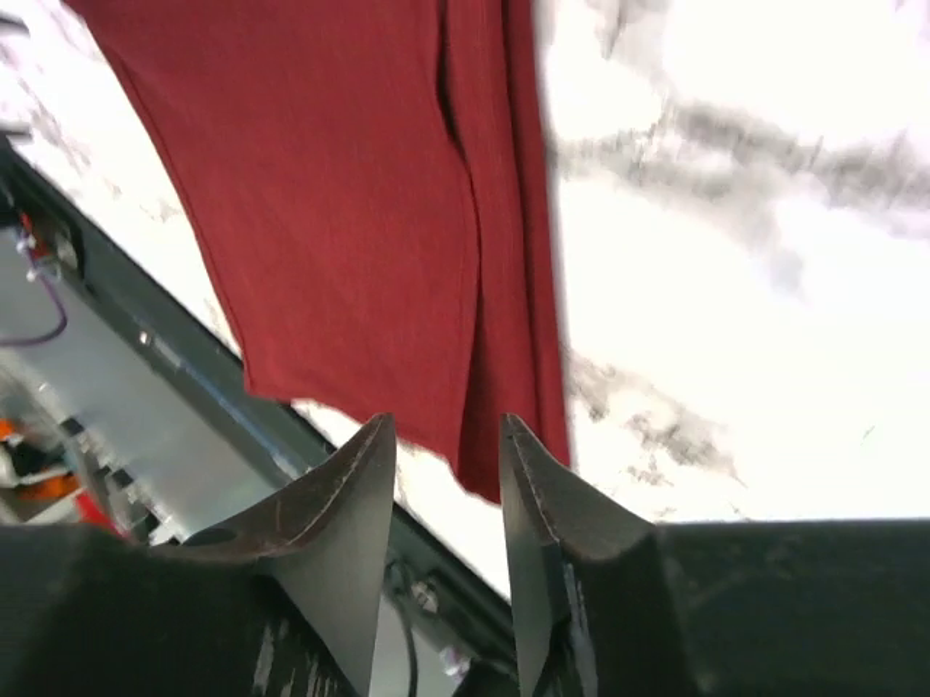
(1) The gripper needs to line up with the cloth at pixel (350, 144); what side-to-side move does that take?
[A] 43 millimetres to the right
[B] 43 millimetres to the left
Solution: [B]
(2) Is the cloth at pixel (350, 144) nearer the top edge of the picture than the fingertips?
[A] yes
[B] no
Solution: [A]
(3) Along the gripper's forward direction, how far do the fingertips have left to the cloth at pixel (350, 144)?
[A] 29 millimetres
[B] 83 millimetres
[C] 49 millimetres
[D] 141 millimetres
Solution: [D]
